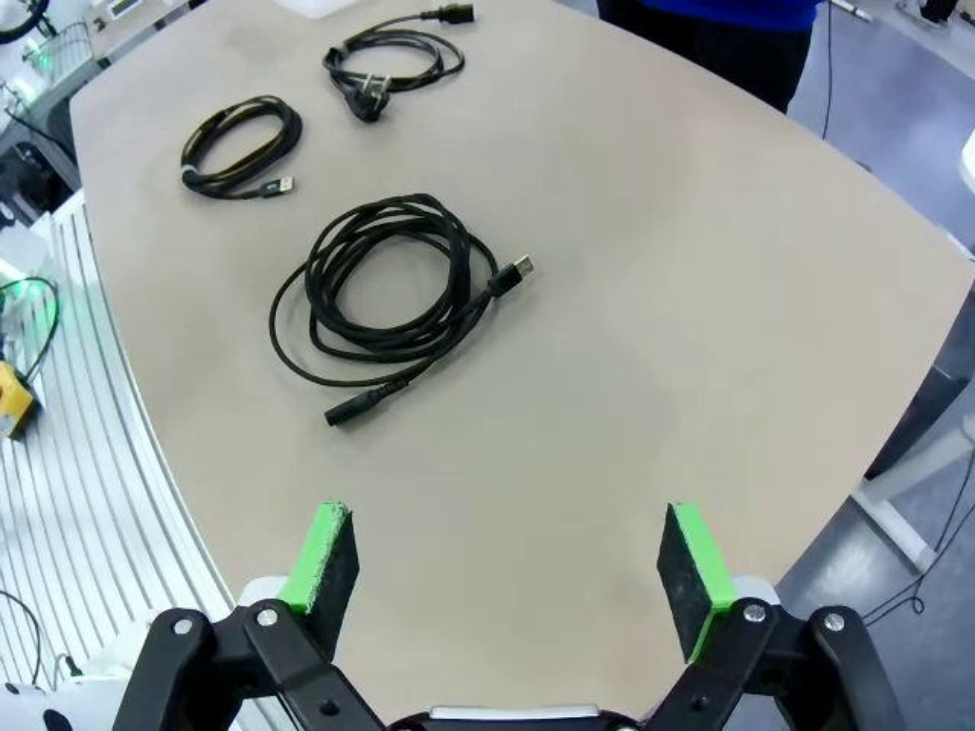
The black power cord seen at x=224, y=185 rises 1.9 cm from the table.
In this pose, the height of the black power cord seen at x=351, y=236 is 2.8 cm.
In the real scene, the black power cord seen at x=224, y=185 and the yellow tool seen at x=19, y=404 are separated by 44.8 cm, point to point.
